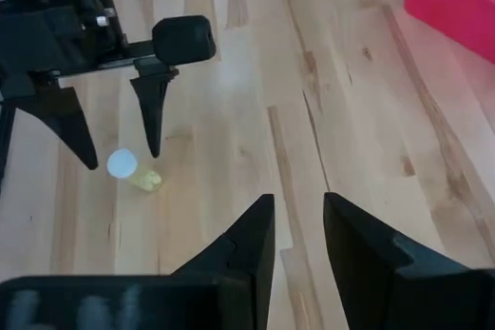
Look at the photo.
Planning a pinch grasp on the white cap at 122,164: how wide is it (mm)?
About 25 mm across.

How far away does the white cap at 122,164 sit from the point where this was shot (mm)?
276 mm or so.

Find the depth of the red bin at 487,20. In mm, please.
About 305 mm from the camera.

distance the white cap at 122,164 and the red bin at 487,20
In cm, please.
roughly 38 cm

